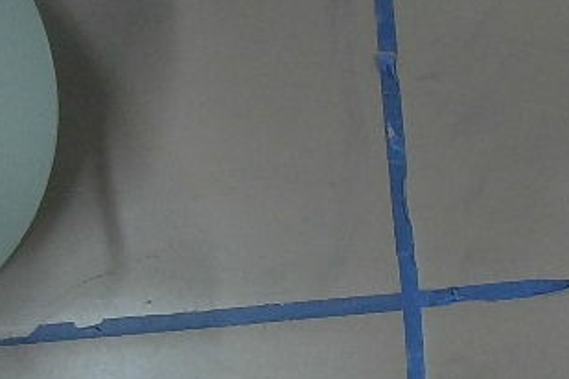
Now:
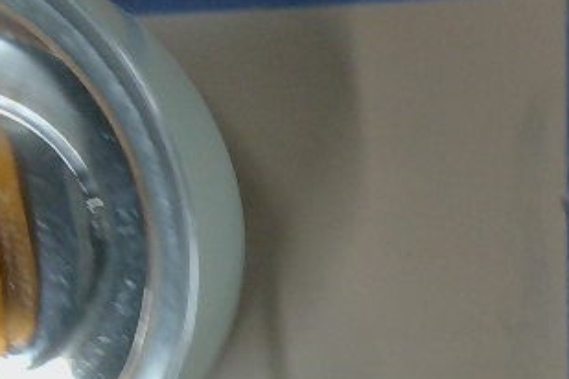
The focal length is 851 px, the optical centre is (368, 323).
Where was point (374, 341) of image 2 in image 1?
[208, 199]
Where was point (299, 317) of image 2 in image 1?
[137, 178]
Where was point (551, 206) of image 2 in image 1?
[365, 66]
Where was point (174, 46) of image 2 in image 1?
out of view
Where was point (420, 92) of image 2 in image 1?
out of view
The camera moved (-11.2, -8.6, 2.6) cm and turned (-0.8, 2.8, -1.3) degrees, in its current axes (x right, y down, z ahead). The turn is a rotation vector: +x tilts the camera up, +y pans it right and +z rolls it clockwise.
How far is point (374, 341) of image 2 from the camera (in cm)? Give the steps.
Same point in image 1: (208, 199)
Lens distortion: small
With the camera's turn undone = (208, 199) rotated by (0.8, -2.8, 1.3) degrees = (167, 181)
Shift in x = 167 - 374 = -207 px
Pixels from centre = 167 - 368 = -201 px
Depth = (focal length * move right - pixels from centre * move ahead) / shift = (851 * (-11.2) - (-201) * 2.6) / (-207) = (-9531.2 - (-522.6)) / (-207) = -9008.6 / (-207) = 43.5 cm
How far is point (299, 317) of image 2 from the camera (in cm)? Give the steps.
Same point in image 1: (137, 178)
Lens distortion: small
With the camera's turn undone = (137, 178) rotated by (0.8, -2.8, 1.3) degrees = (95, 158)
Shift in x = 95 - 299 = -204 px
Pixels from centre = 95 - 368 = -273 px
Depth = (focal length * move right - pixels from centre * move ahead) / shift = (851 * (-11.2) - (-273) * 2.6) / (-204) = (-9531.2 - (-709.8)) / (-204) = -8821.4 / (-204) = 43.2 cm
